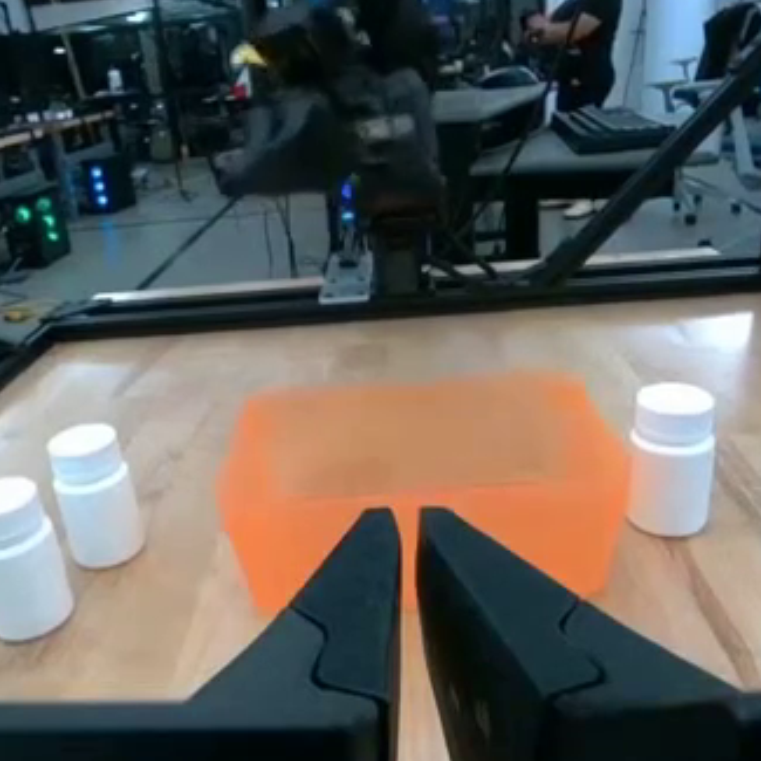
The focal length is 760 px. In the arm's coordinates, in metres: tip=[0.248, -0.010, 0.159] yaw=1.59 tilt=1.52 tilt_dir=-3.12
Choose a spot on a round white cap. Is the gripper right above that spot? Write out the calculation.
Round white cap: at (675, 406)
Going straight down, the gripper lands: below the picture
Error right in the picture ≈ 0.151 m
Error up in the picture ≈ 0.244 m
Picture right, in the arm's axes = (cos(yaw), sin(yaw)) = (cos(1.59), sin(1.59)) = (-0.019, 1.000)
Picture up, in the arm's axes = (-sin(yaw), cos(yaw)) = (-1.000, -0.019)
Move = error right × picture right + error up × picture up = 0.151 × (-0.019, 1.000) + 0.244 × (-1.000, -0.019) = (-0.247, 0.146) m
Goal = tip + move = (0.248, -0.010) + (-0.247, 0.146) = (0.001, 0.136) m
Distance to move = √((-0.247)² + 0.146²) = 0.287 m
Lined up (within 0.02 m)? 0.287 ≥ 0.02, so no
